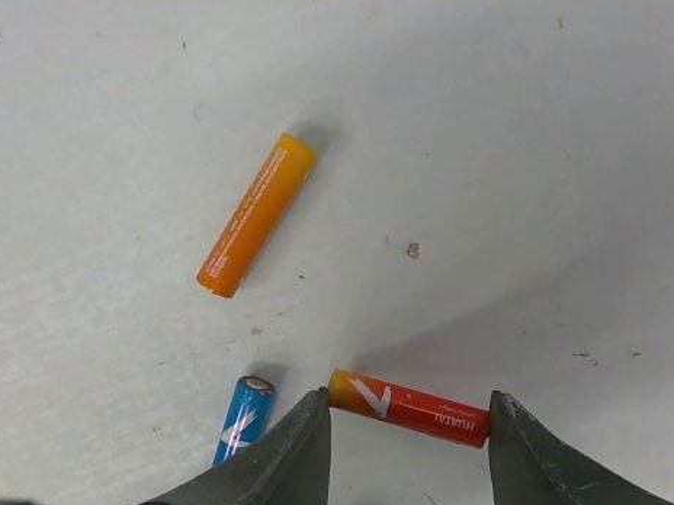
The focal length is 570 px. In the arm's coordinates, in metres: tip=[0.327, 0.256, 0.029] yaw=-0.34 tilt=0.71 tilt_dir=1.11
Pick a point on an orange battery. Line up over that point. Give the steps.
Orange battery: pixel (282, 176)
Going straight down, the gripper lands at: (411, 403)
Gap right in the image ≈ -0.031 m
Gap up in the image ≈ 0.058 m
Image right, in the arm's axes = (cos(yaw), sin(yaw)) = (cos(-0.34), sin(-0.34)) = (0.943, -0.333)
Image up, in the arm's axes = (-sin(yaw), cos(yaw)) = (0.333, 0.943)
Move = gap right × image right + gap up × image up = -0.031 × (0.943, -0.333) + 0.058 × (0.333, 0.943) = (-0.010, 0.065) m
Goal = tip + move = (0.327, 0.256) + (-0.010, 0.065) = (0.317, 0.321) m
Length of the move = √((-0.010)² + 0.065²) = 0.066 m
Lined up already (within 0.02 m)? 0.066 ≥ 0.02, so no
